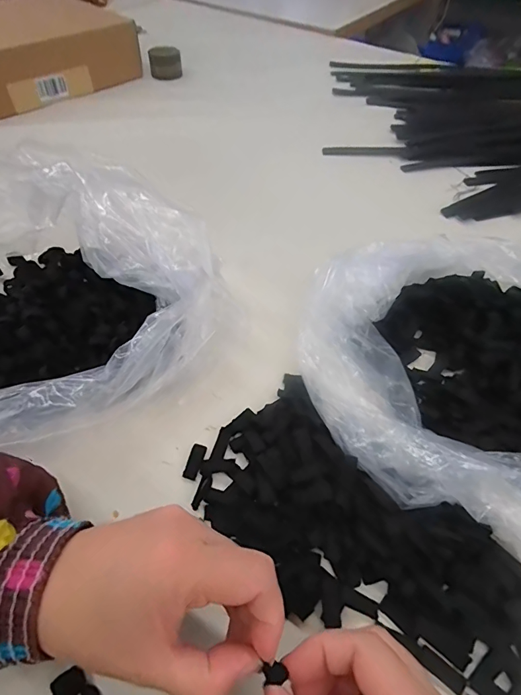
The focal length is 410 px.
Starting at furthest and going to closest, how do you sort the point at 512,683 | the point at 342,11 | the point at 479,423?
the point at 342,11 > the point at 479,423 > the point at 512,683

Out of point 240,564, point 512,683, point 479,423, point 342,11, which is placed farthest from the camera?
point 342,11

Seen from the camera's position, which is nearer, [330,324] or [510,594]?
[510,594]

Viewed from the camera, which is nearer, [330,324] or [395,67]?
[330,324]

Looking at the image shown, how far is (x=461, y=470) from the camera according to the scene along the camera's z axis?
9.64 inches

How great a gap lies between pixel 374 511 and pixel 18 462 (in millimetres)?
207

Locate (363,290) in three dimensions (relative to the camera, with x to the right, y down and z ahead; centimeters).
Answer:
(8.7, -4.8, 34.8)

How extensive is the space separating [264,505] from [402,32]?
77.19 inches

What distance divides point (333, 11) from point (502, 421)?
1767mm

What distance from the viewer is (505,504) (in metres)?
0.243

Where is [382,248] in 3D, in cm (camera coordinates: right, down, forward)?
(11.4, -9.3, 38.5)

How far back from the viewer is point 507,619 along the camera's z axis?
9.31 inches

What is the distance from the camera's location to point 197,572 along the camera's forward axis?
0.167m

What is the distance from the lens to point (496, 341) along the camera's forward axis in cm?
34.8

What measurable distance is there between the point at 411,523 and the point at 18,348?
0.308 m

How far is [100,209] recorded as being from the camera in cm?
30.5

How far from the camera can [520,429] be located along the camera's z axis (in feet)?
1.008

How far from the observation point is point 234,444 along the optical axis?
30.6cm

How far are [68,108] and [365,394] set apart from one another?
689mm

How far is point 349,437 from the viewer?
0.282 metres

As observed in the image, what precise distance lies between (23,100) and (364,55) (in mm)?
653

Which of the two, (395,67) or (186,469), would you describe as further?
(395,67)

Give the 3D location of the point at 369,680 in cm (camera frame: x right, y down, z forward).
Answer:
(4.4, 13.3, 16.4)
